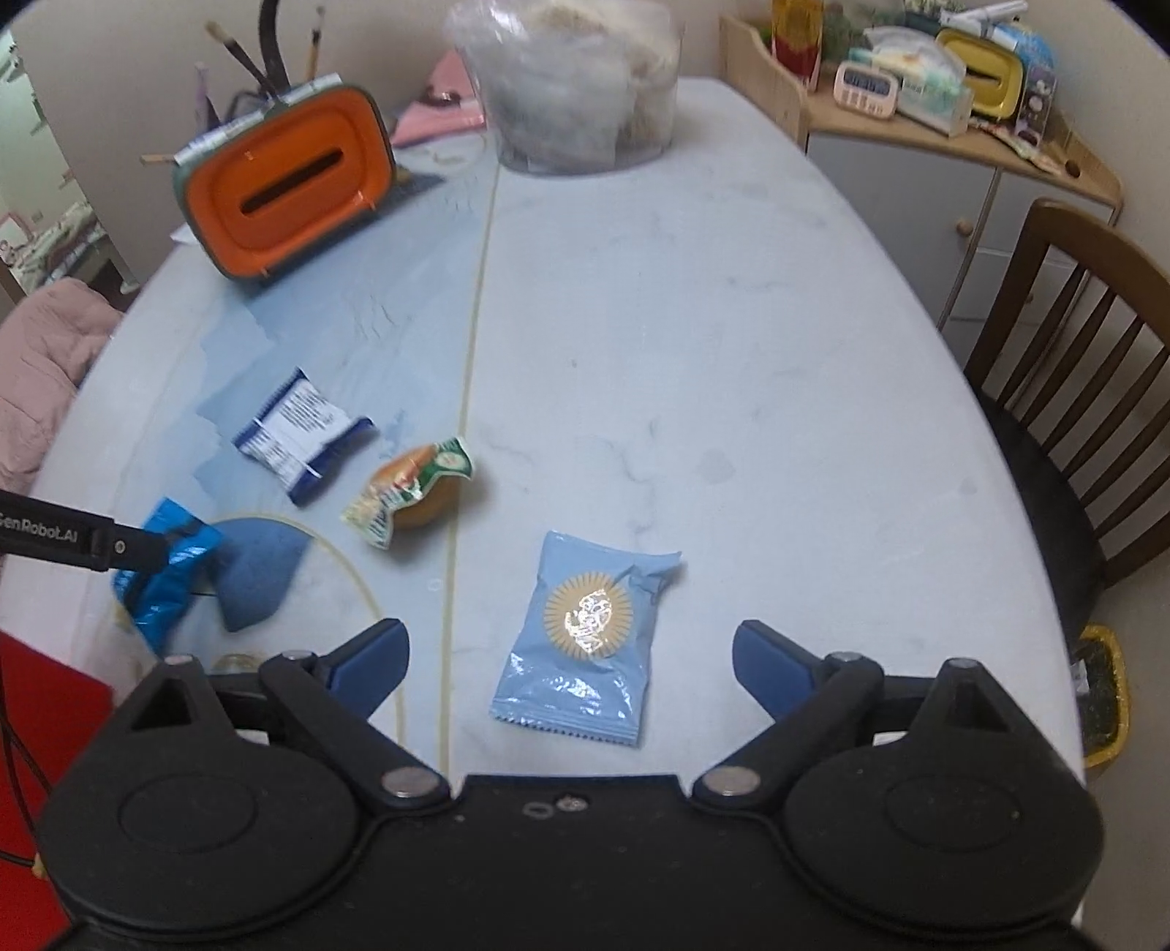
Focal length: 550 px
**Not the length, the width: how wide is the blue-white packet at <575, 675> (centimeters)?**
Probably around 5.3cm.

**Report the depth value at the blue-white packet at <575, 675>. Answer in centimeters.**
The depth is 20.7cm.

